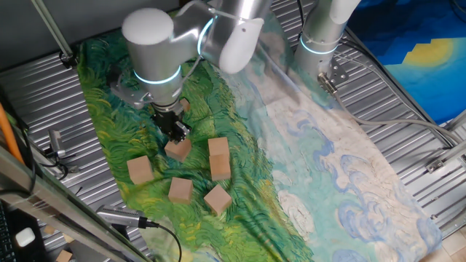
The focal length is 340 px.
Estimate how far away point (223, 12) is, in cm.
64.6
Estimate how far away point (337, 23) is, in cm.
97.3
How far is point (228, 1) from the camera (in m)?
0.634
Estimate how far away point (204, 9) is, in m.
0.685
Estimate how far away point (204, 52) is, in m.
0.686
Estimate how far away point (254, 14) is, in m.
0.632
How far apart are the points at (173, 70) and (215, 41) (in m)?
0.117
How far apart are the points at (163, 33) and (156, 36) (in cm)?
1.4
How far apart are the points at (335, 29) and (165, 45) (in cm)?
57.4
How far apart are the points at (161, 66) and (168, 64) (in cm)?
1.6
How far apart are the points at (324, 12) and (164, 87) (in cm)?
51.9
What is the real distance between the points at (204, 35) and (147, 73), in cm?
14.2
